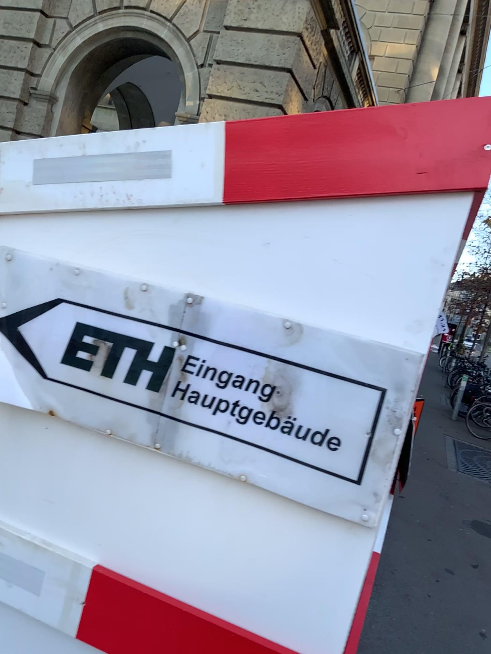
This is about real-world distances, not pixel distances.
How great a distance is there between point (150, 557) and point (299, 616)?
0.96ft

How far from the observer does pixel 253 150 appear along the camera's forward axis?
0.96 meters

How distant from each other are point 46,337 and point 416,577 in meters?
3.60

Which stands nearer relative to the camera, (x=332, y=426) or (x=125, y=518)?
(x=332, y=426)

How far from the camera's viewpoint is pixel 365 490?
0.90 m

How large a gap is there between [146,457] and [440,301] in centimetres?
61

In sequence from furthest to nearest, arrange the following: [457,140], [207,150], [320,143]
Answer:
[207,150] > [320,143] > [457,140]

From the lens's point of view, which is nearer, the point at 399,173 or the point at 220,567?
the point at 399,173

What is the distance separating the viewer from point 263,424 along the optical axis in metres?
0.94

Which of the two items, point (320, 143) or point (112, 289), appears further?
point (112, 289)

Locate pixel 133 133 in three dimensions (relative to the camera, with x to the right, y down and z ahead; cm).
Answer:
(-21, -35, 102)

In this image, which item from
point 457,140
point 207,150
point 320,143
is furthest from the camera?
point 207,150

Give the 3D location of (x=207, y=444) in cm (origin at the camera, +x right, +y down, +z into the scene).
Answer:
(-7, 22, 97)

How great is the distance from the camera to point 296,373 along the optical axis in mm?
920

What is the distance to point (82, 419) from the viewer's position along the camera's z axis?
1042 millimetres

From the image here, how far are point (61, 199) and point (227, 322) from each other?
426mm

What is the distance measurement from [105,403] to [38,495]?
0.27 meters

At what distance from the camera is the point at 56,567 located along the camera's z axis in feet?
3.53

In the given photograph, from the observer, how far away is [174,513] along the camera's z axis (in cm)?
102

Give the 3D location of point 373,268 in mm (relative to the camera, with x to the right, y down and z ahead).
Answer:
(218, -88, 922)

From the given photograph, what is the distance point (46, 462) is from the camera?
110 centimetres

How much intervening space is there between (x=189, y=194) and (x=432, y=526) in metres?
4.58

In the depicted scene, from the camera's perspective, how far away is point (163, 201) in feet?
3.32
